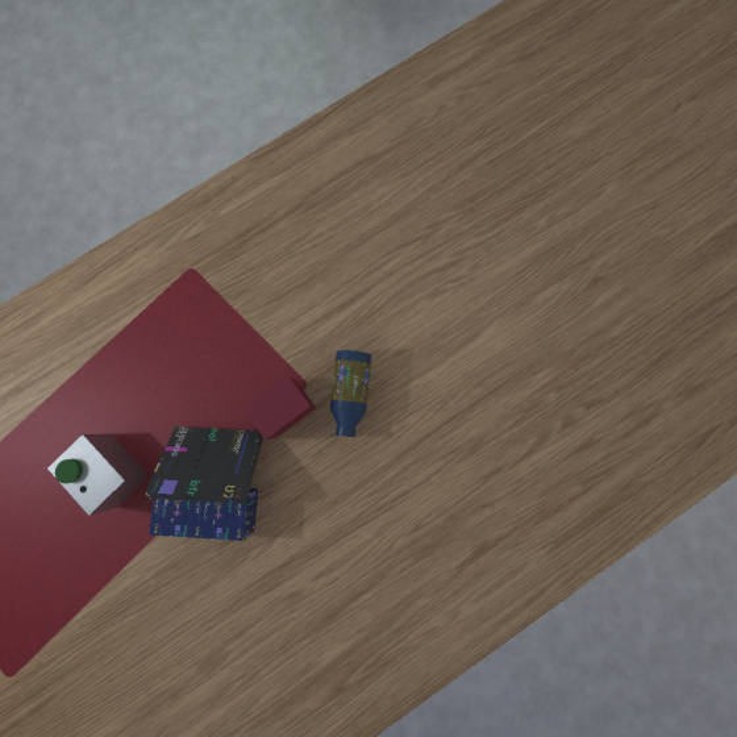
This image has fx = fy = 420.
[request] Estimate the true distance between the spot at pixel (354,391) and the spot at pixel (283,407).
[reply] 10.3 cm
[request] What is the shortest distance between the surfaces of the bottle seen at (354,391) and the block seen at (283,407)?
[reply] 2.4 cm
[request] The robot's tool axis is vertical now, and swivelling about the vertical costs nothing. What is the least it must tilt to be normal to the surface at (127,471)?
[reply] 89 degrees
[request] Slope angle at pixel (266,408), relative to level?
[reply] 0 degrees
